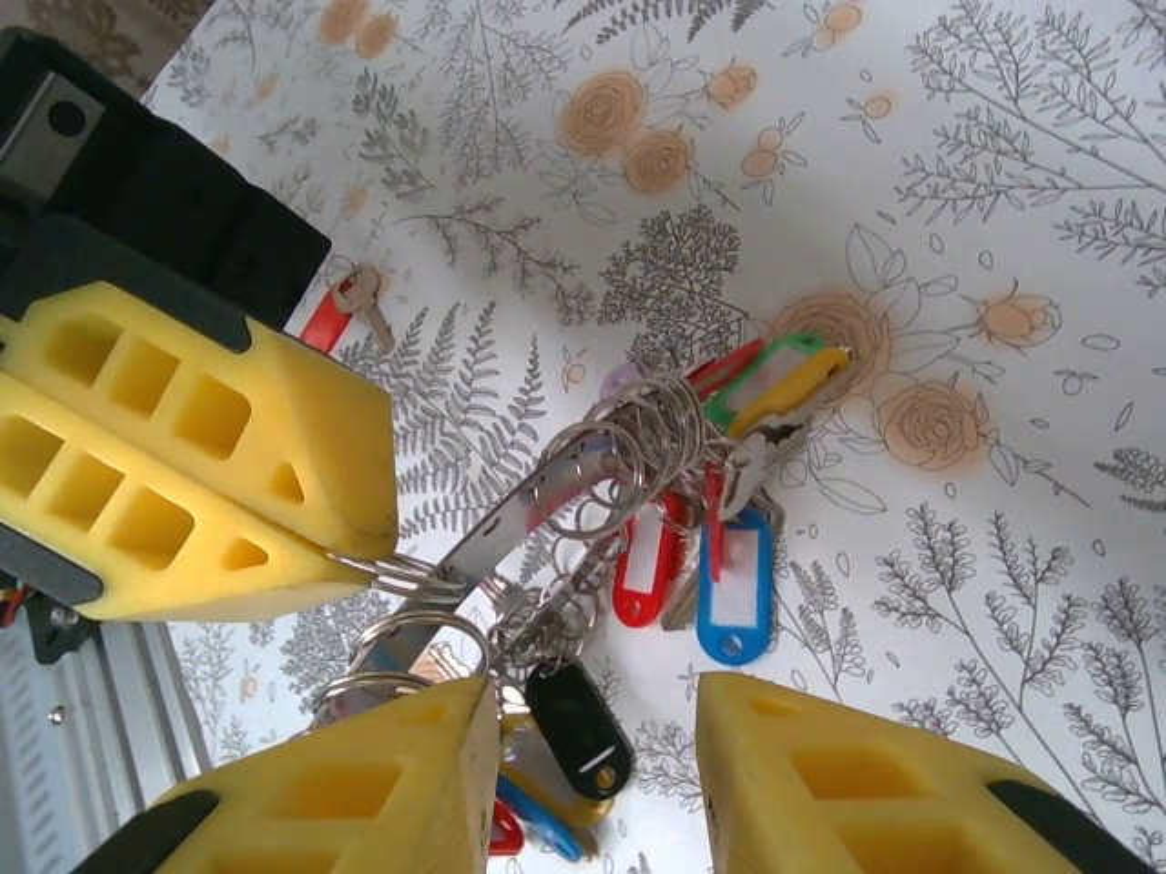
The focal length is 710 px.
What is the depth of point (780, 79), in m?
0.264
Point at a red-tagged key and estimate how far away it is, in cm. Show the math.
Location: (649, 563)
Opposite edges: (630, 625), (669, 494)
Span in the image = sqrt((669 - 630)^2 + (625 - 494)^2) = 137 px
True span: about 4.6 cm
Depth = focal length * true span / span in the image = 710 * 4.6 / 137 = 23.8 cm
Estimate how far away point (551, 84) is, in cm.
31.9
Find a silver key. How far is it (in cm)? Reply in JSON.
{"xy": [357, 292], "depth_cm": 34.2}
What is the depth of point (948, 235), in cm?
22.2
